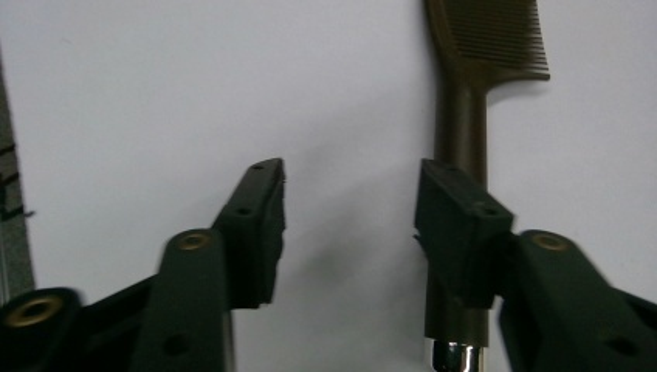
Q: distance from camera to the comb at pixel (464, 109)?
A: about 12.9 centimetres
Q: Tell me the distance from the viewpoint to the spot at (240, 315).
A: about 12.0 centimetres
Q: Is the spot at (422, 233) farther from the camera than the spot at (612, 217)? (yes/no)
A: no
